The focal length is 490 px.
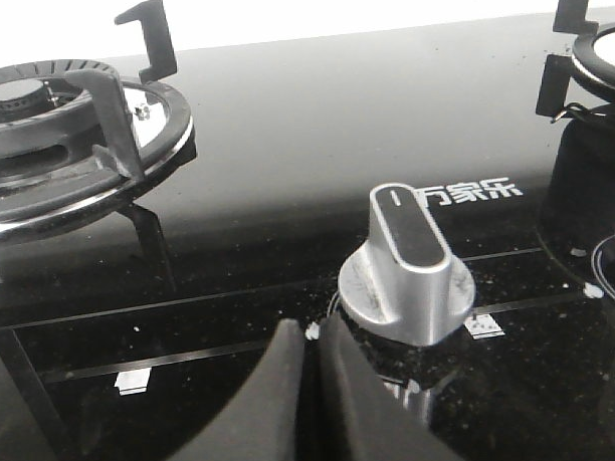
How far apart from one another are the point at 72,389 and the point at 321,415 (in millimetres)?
108

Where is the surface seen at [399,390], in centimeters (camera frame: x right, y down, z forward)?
(2.7, 4.7, 14.6)

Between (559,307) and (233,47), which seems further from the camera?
(233,47)

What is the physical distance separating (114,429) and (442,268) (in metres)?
0.104

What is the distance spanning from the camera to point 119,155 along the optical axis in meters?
0.245

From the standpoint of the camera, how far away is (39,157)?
0.261m

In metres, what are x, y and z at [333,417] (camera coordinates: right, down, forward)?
(0.004, 0.027, 0.073)

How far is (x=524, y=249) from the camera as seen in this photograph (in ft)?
0.640

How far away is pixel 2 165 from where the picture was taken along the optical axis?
25.7 cm

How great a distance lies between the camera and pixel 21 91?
28.1 centimetres

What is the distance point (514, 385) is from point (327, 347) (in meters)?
0.086

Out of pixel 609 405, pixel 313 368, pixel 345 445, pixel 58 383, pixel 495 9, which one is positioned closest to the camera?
pixel 345 445

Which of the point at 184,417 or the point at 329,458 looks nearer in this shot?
the point at 329,458

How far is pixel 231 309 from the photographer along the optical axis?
0.181 metres

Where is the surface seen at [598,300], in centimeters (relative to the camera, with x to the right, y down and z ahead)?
(10.0, 2.4, 17.0)

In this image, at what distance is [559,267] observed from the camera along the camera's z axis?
185mm

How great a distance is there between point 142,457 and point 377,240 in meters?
0.092

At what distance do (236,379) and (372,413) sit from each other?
0.327 feet

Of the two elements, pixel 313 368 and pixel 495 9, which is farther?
pixel 495 9

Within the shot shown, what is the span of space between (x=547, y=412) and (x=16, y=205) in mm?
232

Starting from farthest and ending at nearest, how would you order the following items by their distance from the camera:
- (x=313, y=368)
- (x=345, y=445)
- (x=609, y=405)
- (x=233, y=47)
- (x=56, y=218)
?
1. (x=233, y=47)
2. (x=56, y=218)
3. (x=609, y=405)
4. (x=313, y=368)
5. (x=345, y=445)

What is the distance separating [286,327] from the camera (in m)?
0.094

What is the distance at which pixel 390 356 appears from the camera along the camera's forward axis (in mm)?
156
